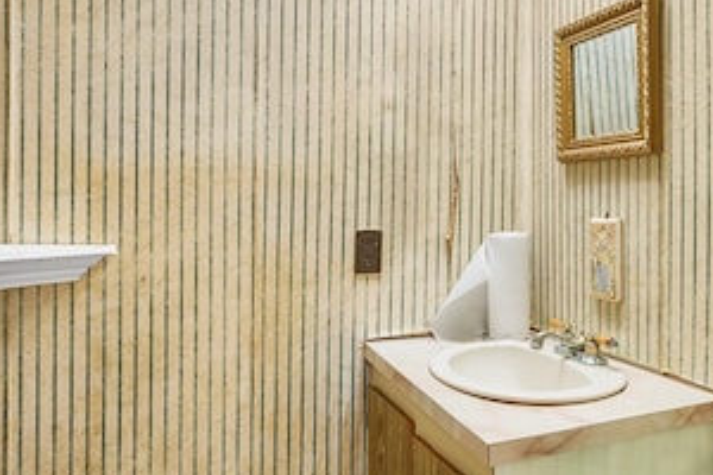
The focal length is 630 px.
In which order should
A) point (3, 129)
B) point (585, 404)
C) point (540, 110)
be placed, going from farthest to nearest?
point (540, 110) → point (3, 129) → point (585, 404)

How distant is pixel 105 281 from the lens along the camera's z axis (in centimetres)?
173

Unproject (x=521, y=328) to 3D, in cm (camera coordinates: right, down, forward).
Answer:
(49, 27, 185)

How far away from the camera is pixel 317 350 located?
1.89 m

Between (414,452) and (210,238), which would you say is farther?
(210,238)

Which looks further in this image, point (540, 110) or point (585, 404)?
point (540, 110)

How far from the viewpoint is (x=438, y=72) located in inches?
76.1

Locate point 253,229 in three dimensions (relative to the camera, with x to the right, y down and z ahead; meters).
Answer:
(-0.29, -0.03, 1.83)

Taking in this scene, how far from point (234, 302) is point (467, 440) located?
2.77ft

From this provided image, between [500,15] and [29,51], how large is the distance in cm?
135

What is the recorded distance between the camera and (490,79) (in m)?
1.98

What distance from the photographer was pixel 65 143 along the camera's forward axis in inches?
66.3

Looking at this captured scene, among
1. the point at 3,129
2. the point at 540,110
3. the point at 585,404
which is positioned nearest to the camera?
the point at 585,404

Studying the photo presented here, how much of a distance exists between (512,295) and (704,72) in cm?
81

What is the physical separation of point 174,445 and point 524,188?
129 centimetres

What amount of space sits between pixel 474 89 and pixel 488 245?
51 centimetres

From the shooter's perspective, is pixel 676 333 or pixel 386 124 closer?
pixel 676 333

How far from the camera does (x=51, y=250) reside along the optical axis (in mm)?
1581

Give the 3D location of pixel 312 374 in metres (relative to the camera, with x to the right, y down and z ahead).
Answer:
(-0.12, 0.39, 1.89)

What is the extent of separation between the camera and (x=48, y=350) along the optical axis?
67.5 inches

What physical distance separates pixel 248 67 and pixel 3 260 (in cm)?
78

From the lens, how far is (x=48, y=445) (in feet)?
5.69

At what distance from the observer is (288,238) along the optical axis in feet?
6.08
